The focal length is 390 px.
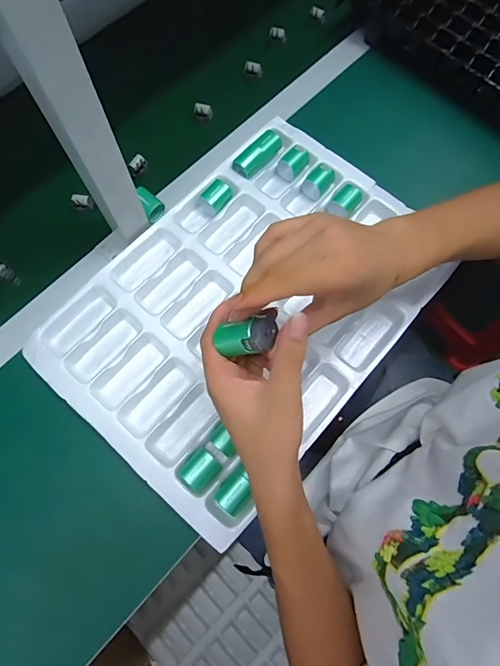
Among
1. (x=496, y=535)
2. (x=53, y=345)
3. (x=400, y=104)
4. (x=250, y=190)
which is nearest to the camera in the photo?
(x=496, y=535)

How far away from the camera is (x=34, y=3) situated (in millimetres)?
251

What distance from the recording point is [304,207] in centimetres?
51.7

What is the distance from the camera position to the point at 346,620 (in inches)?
13.20

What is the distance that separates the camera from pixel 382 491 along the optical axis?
38.7cm

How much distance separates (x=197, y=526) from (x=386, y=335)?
298 mm

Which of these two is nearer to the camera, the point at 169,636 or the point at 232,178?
the point at 232,178

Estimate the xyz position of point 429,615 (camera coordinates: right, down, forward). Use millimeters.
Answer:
(108, 170, 235)

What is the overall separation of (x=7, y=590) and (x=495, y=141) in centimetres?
81.0

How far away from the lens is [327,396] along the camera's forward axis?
450mm

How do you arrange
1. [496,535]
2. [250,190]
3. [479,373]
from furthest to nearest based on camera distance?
[250,190]
[479,373]
[496,535]

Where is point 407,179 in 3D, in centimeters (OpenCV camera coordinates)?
(25.7, -25.1, 63.9)

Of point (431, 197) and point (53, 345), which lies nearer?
point (53, 345)

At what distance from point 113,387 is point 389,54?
62.3cm

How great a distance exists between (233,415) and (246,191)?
32.3cm

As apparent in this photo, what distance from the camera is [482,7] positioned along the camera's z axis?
56.4 centimetres

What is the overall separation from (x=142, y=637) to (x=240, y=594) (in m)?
0.229

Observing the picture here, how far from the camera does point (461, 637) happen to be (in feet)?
0.707

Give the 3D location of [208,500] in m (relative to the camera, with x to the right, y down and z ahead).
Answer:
(-0.043, 0.171, 0.401)

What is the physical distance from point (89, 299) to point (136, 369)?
10.5cm

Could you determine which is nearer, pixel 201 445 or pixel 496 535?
pixel 496 535

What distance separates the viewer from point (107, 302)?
472 mm

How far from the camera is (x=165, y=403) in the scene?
1.442 ft
